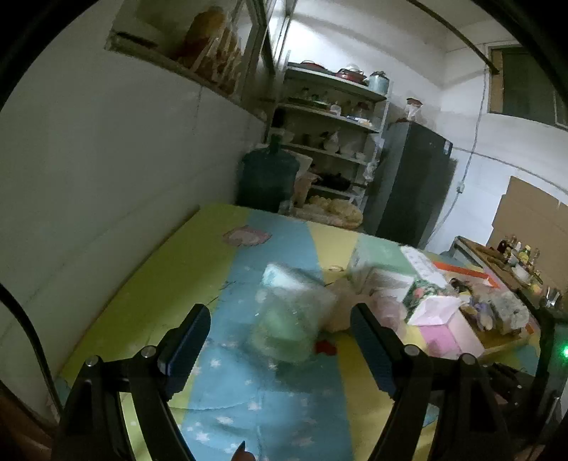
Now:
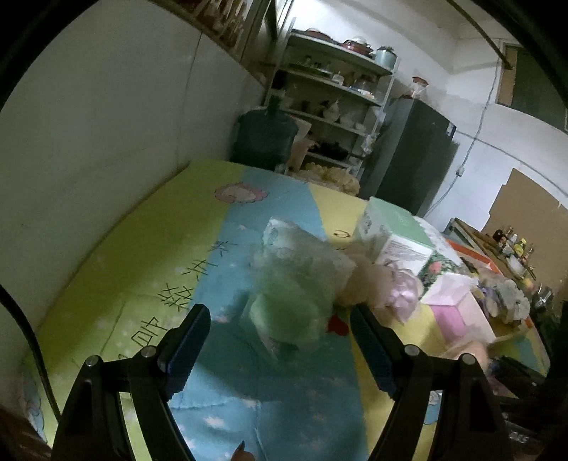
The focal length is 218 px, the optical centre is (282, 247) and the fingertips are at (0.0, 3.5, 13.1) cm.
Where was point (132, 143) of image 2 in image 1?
[149, 196]
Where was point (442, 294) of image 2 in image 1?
[428, 315]
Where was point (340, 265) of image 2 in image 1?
[324, 300]
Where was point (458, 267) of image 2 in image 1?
[442, 289]
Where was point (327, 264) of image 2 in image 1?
[313, 299]
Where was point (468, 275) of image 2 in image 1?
[454, 295]
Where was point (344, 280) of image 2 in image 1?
[328, 311]
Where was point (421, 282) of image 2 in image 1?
[406, 307]
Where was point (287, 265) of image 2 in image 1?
[282, 300]
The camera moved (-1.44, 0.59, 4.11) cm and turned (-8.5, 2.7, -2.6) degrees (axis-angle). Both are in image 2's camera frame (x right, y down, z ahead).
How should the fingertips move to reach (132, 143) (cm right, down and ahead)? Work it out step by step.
Same point in image 1: (149, 196)
Lens distortion: too large to triangulate
Depth by eye ≈ 18.9 cm
Right of the camera ≈ -17.5 cm
Down from the camera ≈ -12.2 cm
Offset = (right, down, depth) − fingertips = (-17.5, -12.2, 18.9) − (0.0, 3.5, 13.1) = (-17.5, -15.7, 5.8) cm
Would closing now pinch that exact spot? no
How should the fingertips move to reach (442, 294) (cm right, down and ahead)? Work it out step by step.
Same point in image 1: (428, 315)
Lens distortion: too large to triangulate
Depth by eye ≈ 20.5 cm
Right of the camera ≈ 19.2 cm
Down from the camera ≈ 5.6 cm
Offset = (right, down, depth) − fingertips = (19.2, 5.6, 20.5) − (0.0, 3.5, 13.1) = (19.2, 2.1, 7.4) cm
Would closing now pinch that exact spot? no
